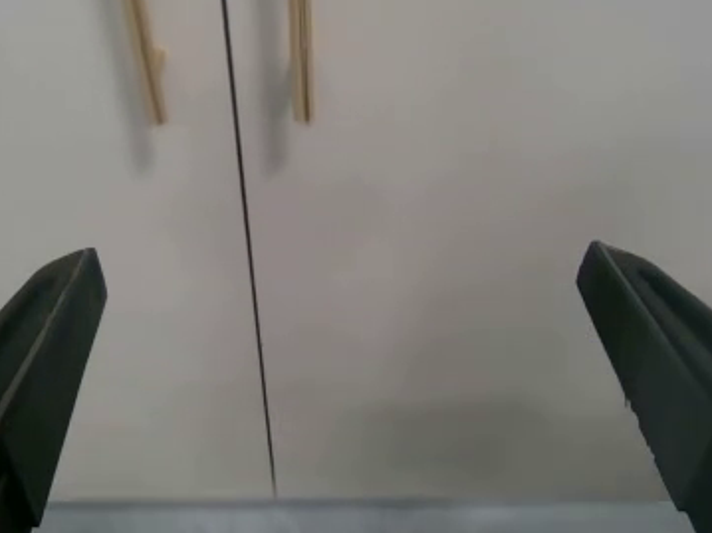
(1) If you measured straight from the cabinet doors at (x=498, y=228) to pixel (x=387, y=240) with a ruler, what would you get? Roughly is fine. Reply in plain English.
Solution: The real-world distance between the cabinet doors at (x=498, y=228) and pixel (x=387, y=240) is approximately 7 cm.
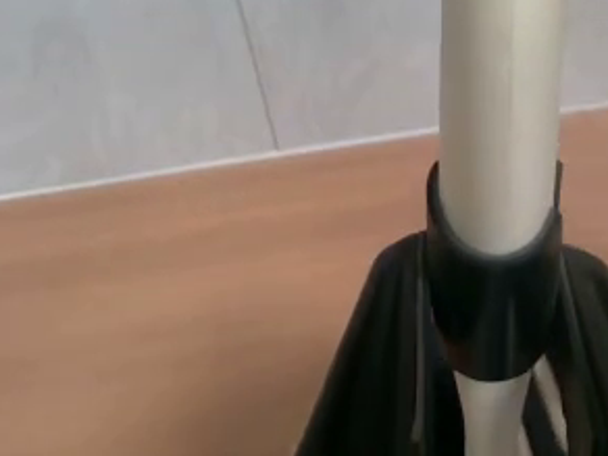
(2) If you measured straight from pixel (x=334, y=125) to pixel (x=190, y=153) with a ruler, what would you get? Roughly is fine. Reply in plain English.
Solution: The real-world distance between pixel (x=334, y=125) and pixel (x=190, y=153) is approximately 14 cm.
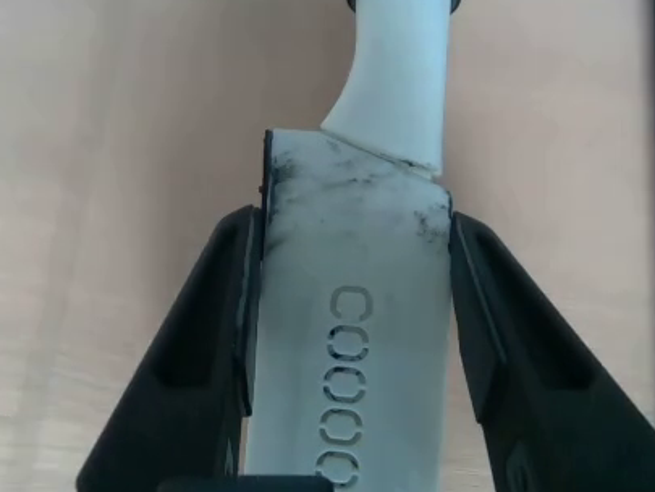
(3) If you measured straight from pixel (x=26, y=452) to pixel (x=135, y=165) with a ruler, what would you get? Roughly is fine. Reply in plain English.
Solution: The real-world distance between pixel (x=26, y=452) and pixel (x=135, y=165) is approximately 11 cm.
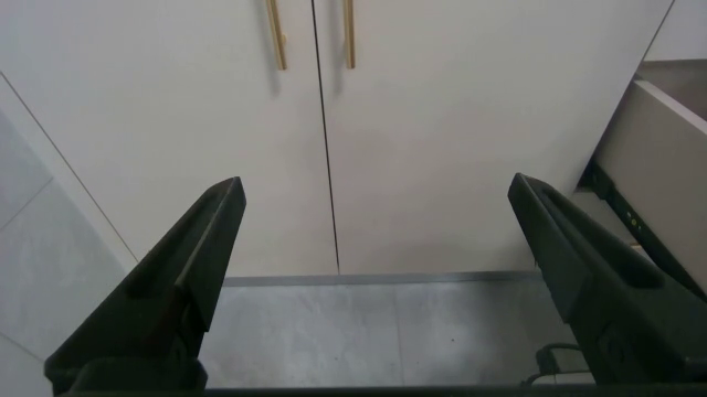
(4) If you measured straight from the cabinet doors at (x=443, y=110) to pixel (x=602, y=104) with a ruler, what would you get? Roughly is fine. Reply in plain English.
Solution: The real-world distance between the cabinet doors at (x=443, y=110) and pixel (x=602, y=104) is approximately 22 cm.
